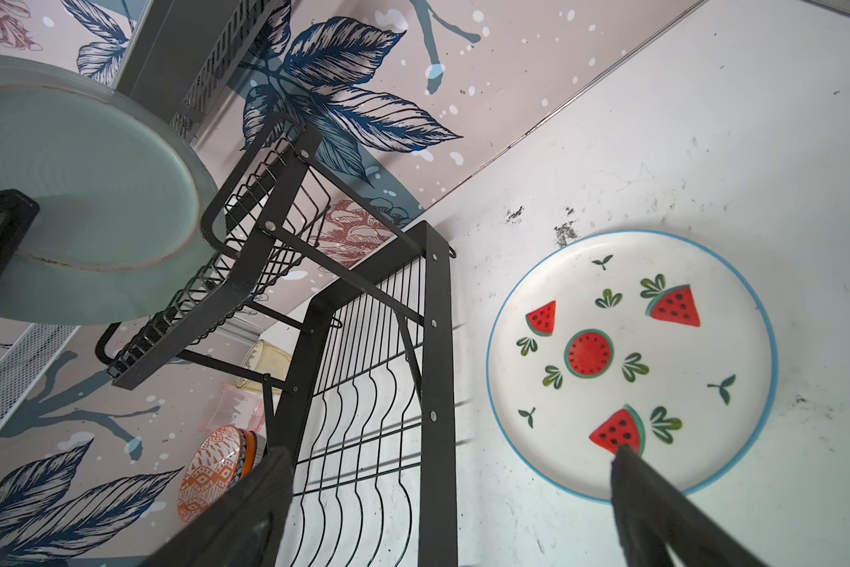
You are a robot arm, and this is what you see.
what correction lines the end effector up with the pale mint plate at (121, 187)? horizontal and vertical
Reply in plain English.
Jog 23.4 cm left and 4.1 cm up.
In this image, is the dish rack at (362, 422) less than 22 cm from the tips of the fingers?
No
How much further along its pointing direction must the tool tip go to reach the level of the pale mint plate at (121, 187)? Reply in plain English.
Roughly 17.4 cm.
